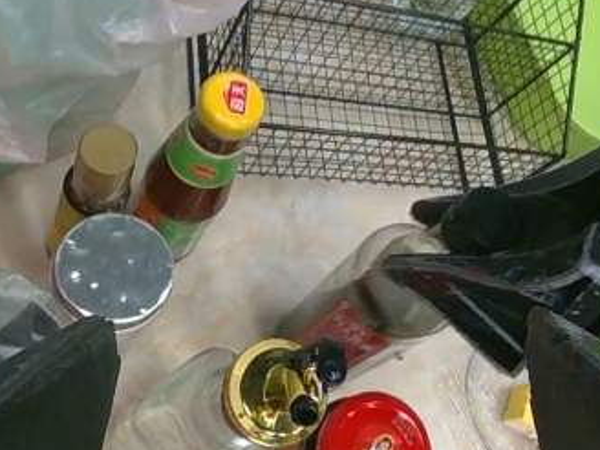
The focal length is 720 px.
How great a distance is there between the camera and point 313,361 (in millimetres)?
209

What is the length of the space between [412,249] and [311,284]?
207 millimetres

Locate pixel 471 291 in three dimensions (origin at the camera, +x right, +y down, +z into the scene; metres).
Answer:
(0.077, 0.030, 0.319)

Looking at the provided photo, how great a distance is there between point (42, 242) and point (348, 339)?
0.735 feet

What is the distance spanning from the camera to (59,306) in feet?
1.079

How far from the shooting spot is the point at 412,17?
666 mm

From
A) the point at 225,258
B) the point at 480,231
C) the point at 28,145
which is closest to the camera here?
the point at 480,231

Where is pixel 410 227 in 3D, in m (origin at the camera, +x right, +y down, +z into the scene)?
(0.058, 0.002, 0.371)

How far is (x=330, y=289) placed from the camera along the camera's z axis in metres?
0.414

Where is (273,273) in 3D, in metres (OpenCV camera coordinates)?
(-0.020, 0.037, 0.540)

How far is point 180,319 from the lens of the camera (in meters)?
0.502

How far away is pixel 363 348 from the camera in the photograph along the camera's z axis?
1.317 ft

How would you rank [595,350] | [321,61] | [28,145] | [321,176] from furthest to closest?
[321,61]
[321,176]
[28,145]
[595,350]

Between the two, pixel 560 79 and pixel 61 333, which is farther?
pixel 560 79

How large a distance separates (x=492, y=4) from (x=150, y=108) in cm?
32.7

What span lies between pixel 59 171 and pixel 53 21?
0.238 meters

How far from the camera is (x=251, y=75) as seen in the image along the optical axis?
1.952 feet

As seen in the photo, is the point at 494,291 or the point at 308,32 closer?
the point at 494,291

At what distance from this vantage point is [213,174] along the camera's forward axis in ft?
1.289

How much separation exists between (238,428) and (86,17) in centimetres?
17.5

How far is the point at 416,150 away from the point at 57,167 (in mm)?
300

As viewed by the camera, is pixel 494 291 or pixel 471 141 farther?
pixel 471 141

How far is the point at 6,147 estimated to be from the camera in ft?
1.167
